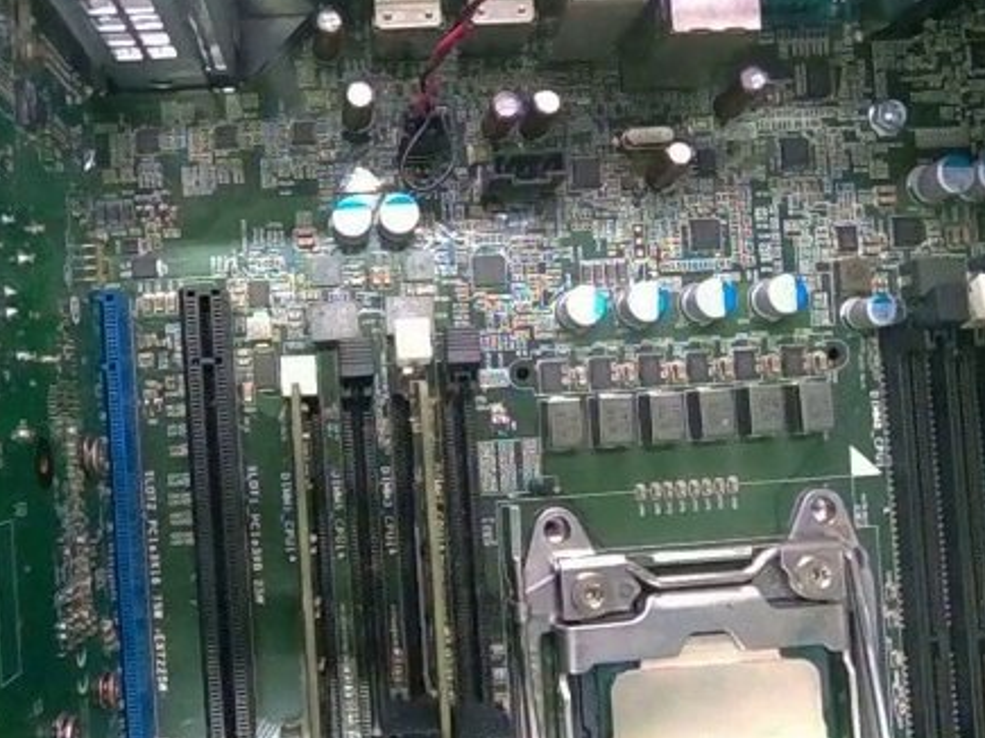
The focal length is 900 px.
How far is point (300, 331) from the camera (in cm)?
18.3
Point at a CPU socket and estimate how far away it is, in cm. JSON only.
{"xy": [718, 725], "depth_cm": 17.7}
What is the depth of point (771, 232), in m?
0.188
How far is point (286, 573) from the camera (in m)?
0.180
